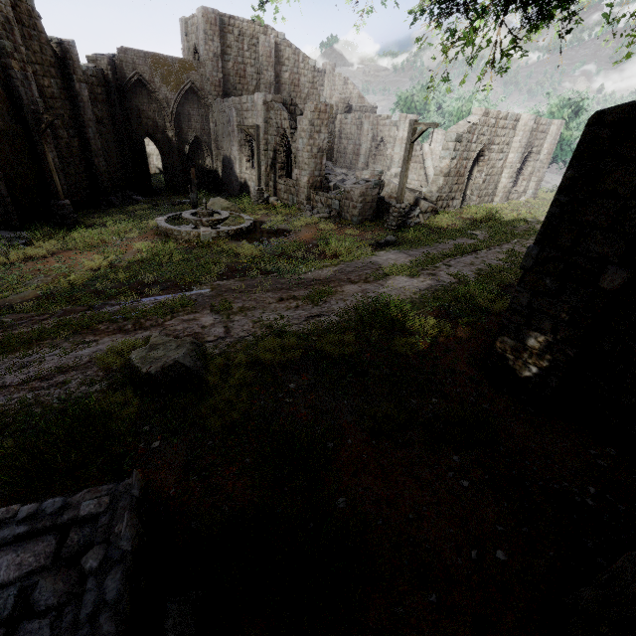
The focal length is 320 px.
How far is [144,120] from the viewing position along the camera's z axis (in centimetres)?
2520

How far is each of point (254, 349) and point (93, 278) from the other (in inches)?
250

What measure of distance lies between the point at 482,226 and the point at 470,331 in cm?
1201

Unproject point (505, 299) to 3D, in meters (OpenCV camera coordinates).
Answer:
(5.55, -0.55, 9.43)

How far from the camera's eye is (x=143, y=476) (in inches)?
171

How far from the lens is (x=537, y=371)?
593cm

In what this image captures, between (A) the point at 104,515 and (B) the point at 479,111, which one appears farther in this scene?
(B) the point at 479,111

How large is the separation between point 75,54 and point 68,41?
2.14 feet

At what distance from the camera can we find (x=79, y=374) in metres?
5.97

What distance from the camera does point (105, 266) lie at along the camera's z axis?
1044cm

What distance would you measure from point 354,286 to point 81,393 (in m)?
7.18

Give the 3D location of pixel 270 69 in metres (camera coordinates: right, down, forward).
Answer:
(-4.31, -22.71, 29.02)

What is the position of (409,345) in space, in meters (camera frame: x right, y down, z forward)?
(2.12, 0.63, 7.34)

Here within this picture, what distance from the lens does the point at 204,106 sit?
2761 cm

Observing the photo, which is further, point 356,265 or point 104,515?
point 356,265

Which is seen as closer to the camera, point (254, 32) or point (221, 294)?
point (221, 294)

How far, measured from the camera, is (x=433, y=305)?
9164 millimetres

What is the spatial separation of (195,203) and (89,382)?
51.5ft

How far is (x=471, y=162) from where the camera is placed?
67.3ft

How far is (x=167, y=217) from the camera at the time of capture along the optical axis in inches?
577

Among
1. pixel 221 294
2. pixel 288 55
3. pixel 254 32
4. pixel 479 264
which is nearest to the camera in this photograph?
pixel 221 294

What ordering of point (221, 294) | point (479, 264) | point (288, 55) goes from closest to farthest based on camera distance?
point (221, 294), point (479, 264), point (288, 55)

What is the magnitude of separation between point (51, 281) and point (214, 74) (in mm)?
26045
